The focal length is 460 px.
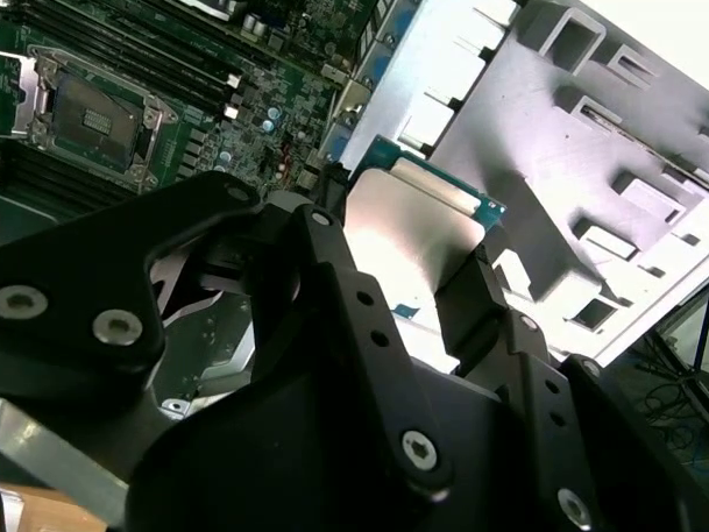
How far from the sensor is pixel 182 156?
13.49 inches

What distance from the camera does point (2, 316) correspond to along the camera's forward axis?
61 millimetres

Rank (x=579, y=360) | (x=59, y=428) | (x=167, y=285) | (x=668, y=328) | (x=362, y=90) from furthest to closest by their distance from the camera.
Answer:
(x=668, y=328) > (x=362, y=90) > (x=579, y=360) > (x=167, y=285) > (x=59, y=428)

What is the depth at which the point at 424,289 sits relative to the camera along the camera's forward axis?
0.498 ft

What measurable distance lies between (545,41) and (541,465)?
27.6cm

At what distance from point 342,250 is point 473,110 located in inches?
10.51

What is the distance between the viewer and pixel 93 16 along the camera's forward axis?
11.37 inches

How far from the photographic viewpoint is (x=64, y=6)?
0.932ft

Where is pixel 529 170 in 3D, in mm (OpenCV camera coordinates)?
(137, -75, 359)

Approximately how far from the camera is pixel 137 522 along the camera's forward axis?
5.3 cm

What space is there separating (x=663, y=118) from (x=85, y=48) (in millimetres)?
409

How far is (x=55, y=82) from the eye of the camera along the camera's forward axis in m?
0.313

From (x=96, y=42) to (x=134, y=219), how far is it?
0.923 ft

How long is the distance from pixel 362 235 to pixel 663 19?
0.294 meters

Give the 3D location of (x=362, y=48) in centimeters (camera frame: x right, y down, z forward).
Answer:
(0.4, -11.4, 23.9)

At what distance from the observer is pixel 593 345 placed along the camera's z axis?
1.537ft

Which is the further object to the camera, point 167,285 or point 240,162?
point 240,162

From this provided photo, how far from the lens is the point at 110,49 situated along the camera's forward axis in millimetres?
300

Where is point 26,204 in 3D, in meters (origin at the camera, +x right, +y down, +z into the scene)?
(-0.251, -0.047, 0.349)

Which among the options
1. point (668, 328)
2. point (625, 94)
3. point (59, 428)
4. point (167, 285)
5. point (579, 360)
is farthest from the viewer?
point (668, 328)

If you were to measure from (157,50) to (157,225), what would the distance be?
0.872 ft

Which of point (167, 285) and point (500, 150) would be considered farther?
point (500, 150)
